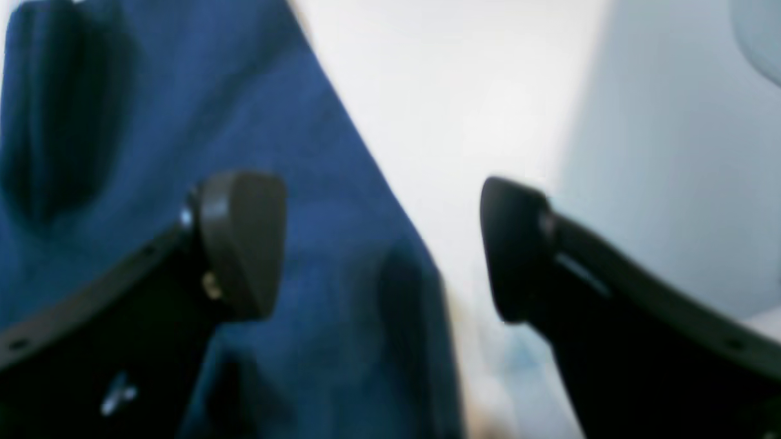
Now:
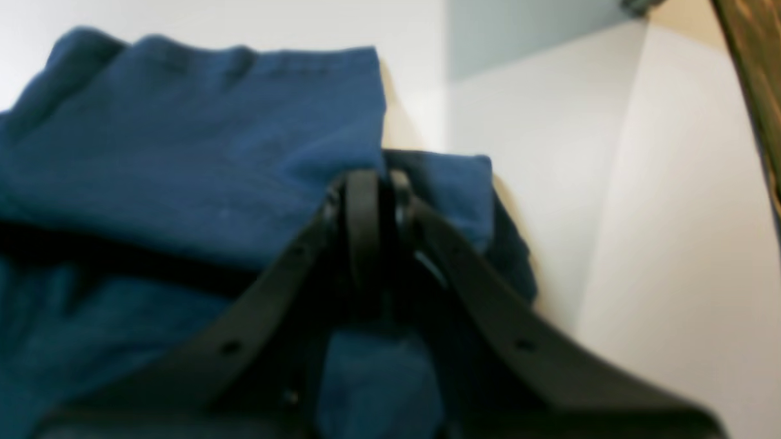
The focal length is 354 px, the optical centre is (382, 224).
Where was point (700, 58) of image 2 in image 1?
out of view
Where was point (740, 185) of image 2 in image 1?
out of view
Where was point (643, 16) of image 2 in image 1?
out of view
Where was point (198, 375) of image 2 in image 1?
on the gripper
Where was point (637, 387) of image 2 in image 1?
on the gripper
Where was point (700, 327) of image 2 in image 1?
out of view
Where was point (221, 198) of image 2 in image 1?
out of view
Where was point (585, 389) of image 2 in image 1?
on the gripper
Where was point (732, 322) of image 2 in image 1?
out of view
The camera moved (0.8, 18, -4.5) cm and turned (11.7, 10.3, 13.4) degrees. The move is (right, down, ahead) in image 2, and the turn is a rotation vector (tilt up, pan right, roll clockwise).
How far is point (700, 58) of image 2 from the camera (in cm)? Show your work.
Match in image 1: out of view, so can't triangulate
Estimated depth ≈ 25.3 cm
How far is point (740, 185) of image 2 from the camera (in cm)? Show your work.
Match in image 1: out of view, so can't triangulate
Estimated depth ≈ 23.2 cm
